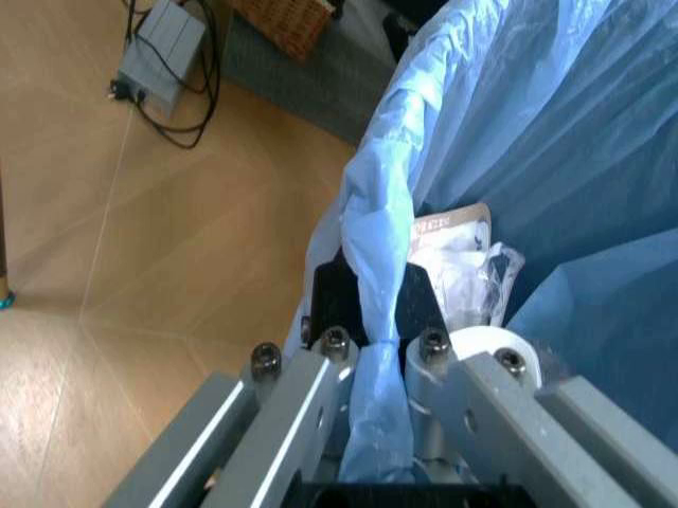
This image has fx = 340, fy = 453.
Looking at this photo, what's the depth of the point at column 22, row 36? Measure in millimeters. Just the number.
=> 774
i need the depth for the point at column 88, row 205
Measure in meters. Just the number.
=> 0.740
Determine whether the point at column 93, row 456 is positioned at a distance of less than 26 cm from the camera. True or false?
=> False
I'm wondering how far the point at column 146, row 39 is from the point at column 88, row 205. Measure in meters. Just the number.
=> 0.366
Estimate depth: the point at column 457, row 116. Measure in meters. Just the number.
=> 0.179
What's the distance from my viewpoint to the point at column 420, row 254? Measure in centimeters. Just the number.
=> 20.9
